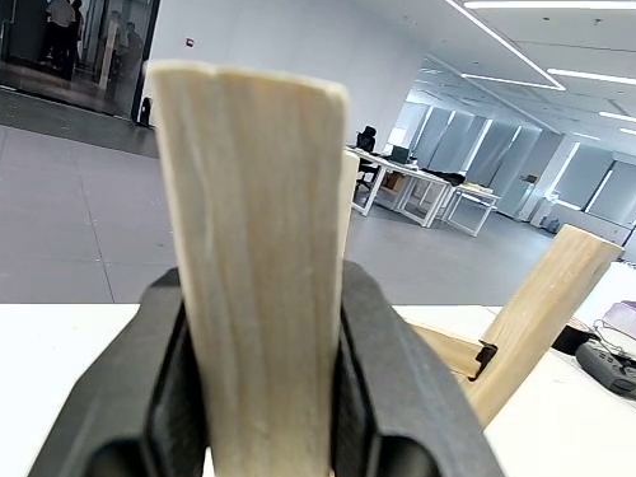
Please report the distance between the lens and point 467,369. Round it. 21 cm
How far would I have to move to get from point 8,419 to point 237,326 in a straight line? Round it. 28 cm
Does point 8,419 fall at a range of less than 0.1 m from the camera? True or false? false
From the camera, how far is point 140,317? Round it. 6 cm
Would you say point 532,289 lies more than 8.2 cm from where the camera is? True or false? true
